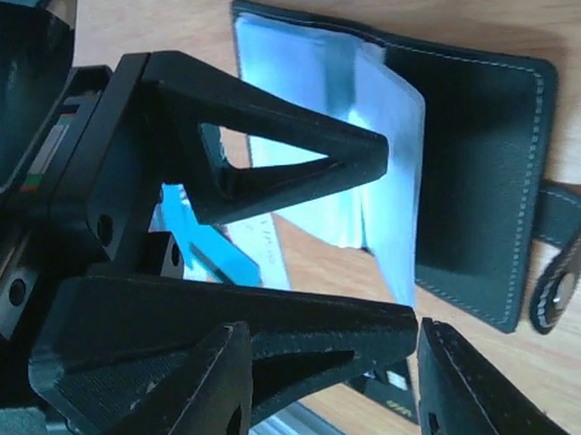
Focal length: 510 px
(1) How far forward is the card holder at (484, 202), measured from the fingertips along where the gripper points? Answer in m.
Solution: 0.077m
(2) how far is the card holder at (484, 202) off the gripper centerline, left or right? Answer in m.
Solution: 0.050m right
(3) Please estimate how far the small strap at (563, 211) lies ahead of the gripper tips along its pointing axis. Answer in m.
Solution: 0.064m
